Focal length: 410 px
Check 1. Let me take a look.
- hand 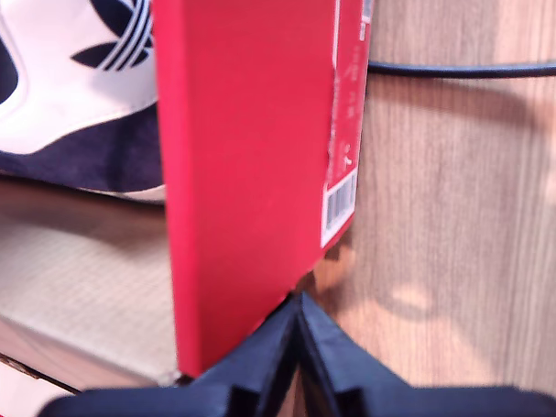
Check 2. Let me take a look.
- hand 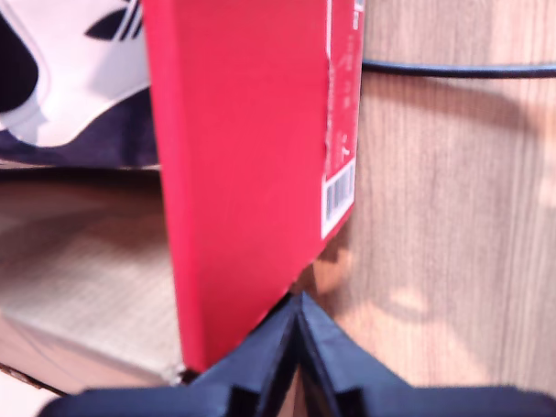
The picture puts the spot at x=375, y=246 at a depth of 18.8 cm.
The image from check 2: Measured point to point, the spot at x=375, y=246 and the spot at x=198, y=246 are 12.5 cm apart.
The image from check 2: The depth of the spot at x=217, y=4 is 7.4 cm.
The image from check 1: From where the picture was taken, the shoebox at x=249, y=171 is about 8.9 cm away.
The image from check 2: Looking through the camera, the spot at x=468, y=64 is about 15.1 cm away.
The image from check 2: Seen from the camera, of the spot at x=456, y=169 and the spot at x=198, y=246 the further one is the spot at x=456, y=169.
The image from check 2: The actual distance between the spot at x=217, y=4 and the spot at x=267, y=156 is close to 3.5 cm.
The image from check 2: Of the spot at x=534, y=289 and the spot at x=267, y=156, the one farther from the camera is the spot at x=534, y=289.
